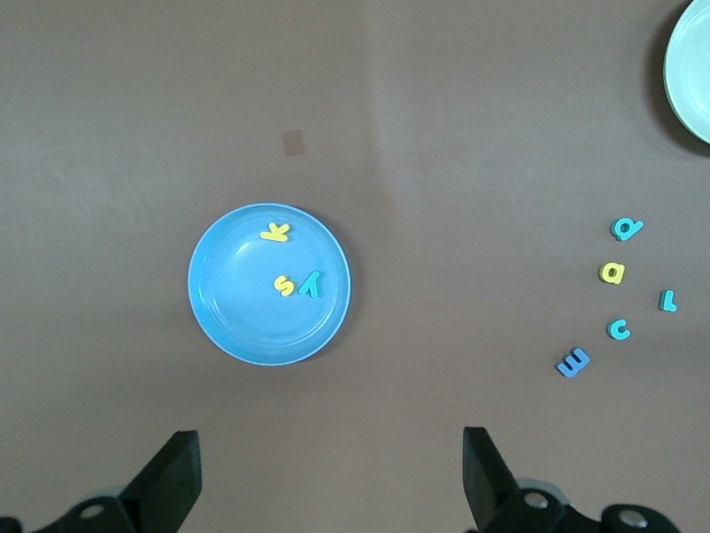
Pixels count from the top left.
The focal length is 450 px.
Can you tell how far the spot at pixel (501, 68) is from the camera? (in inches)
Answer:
20.6 in
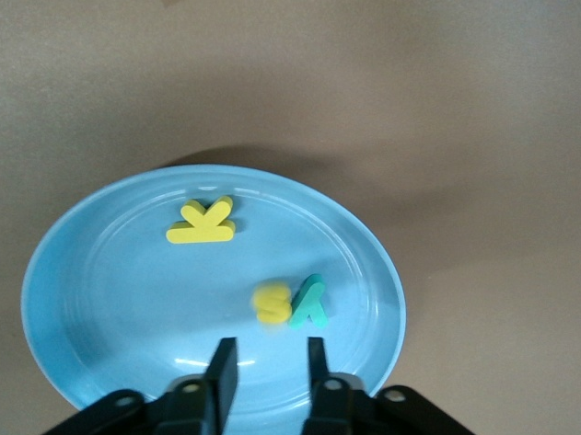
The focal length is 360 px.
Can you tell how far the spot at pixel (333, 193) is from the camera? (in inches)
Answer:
7.2 in
